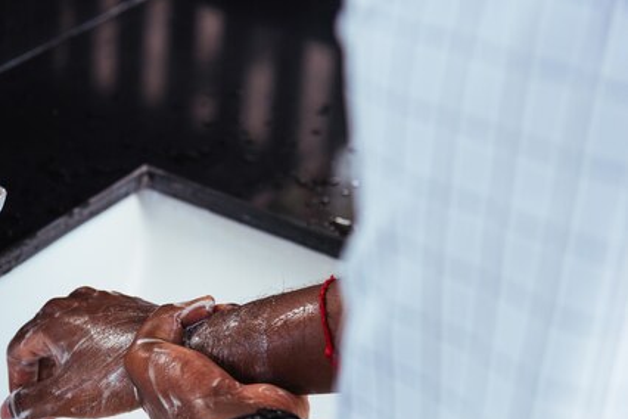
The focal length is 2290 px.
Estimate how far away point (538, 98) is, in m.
1.037
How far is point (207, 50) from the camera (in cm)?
190.2
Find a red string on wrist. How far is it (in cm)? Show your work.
Location: (326, 325)
Edges: (328, 278), (333, 369)
Size in pixels = sqrt((333 - 328)^2 + (369 - 278)^2) = 91 px
Physical size ≈ 5.8 cm
Distance = focal length * physical size / size in pixels = 2290 * 5.8 / 91 = 146.0 cm
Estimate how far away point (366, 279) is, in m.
1.085
